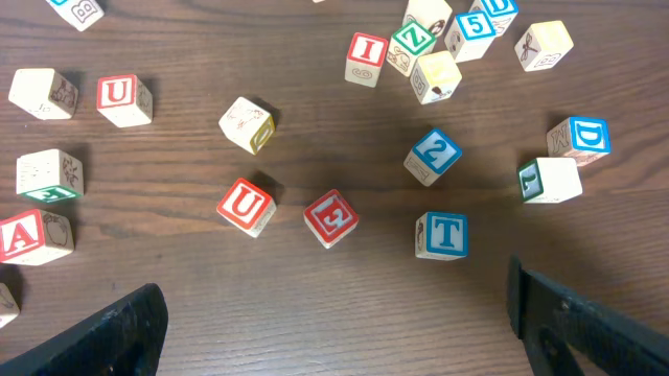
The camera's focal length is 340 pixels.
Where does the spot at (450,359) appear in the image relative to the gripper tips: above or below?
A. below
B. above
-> A
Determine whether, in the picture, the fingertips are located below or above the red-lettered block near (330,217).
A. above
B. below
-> B
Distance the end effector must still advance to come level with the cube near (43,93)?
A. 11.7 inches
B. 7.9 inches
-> B
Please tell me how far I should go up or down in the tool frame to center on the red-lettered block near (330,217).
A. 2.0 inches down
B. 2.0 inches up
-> A
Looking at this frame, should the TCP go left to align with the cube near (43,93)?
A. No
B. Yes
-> B
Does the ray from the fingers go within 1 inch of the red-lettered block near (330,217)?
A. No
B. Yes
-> A
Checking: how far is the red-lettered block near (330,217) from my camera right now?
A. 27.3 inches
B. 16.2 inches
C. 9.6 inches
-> C
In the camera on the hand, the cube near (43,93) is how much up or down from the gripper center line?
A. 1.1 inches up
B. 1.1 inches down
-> A
